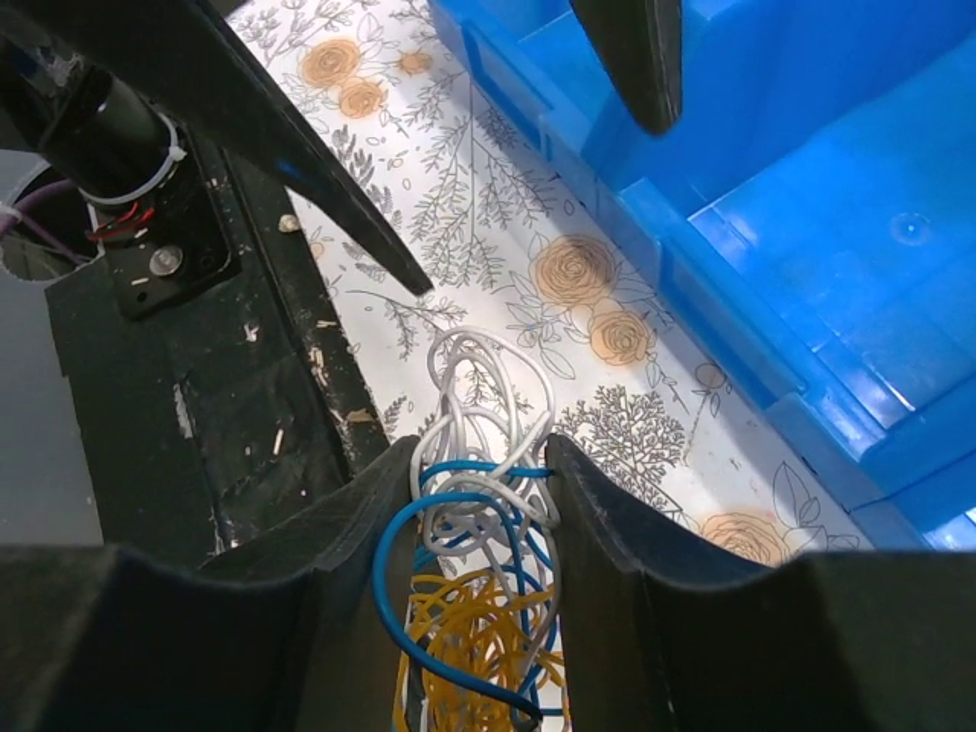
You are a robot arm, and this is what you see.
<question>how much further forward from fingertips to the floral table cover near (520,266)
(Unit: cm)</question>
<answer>14.7 centimeters.</answer>
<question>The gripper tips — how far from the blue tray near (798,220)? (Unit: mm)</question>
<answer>209 millimeters.</answer>
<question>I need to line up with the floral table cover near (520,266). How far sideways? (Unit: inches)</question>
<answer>Right by 0.6 inches.</answer>
